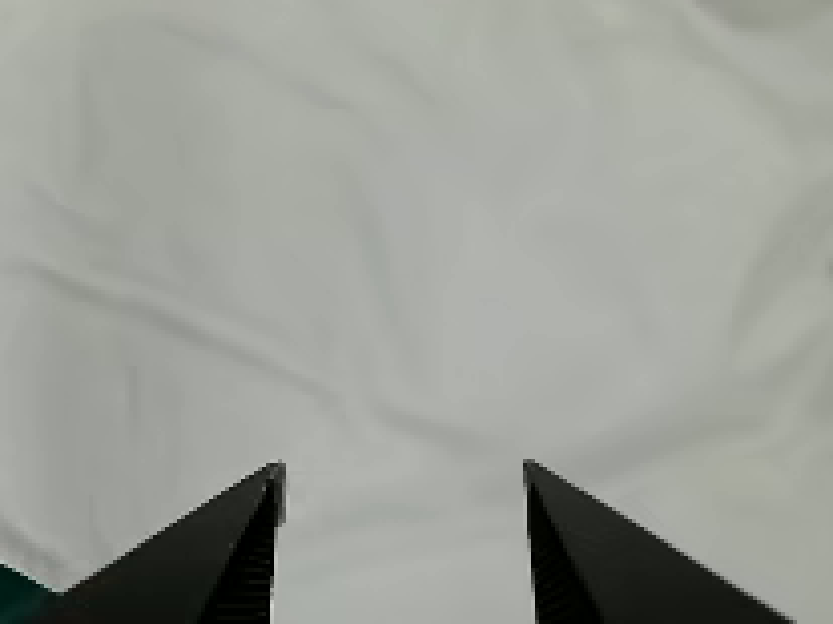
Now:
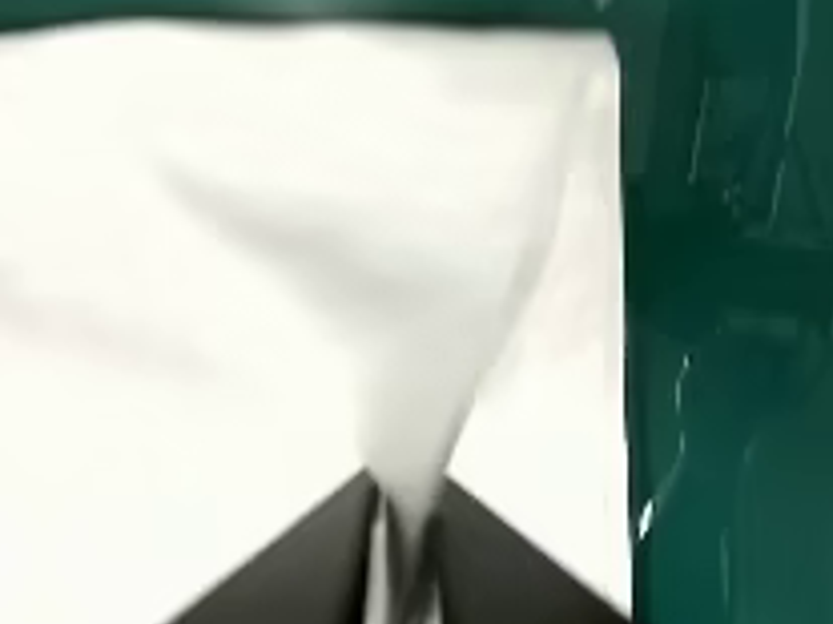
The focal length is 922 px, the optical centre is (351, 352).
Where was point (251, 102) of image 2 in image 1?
out of view
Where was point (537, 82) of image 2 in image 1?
out of view
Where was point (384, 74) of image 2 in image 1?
out of view
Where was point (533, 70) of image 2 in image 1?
out of view
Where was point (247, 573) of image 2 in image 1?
on the gripper
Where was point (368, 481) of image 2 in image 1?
on the gripper
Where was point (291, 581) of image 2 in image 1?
on the gripper
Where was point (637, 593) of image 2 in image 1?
out of view
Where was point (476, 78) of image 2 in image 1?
out of view
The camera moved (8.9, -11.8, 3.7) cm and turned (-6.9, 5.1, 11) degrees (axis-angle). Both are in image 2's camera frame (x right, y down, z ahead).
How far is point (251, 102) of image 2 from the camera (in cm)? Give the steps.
Same point in image 1: out of view, so can't triangulate
Estimated depth ≈ 22.8 cm
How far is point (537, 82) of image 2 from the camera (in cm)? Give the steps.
Same point in image 1: out of view, so can't triangulate
Estimated depth ≈ 21.0 cm
